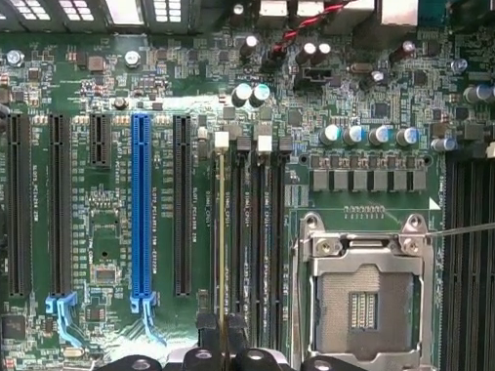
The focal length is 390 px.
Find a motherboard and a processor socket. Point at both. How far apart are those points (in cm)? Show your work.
Motherboard: pixel (175, 178), depth ≈ 19.1 cm
Processor socket: pixel (368, 293), depth ≈ 20.0 cm
Offset in the image plane ≈ 11.7 cm
Depth offset = 20.0 - 19.1 = 0.9 cm
Distance = √(offset in the image plane² + depth offset²) = √(11.7² + 0.9²) = 11.7 cm
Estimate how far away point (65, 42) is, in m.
0.193
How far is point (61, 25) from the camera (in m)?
0.186
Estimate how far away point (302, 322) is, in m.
0.200
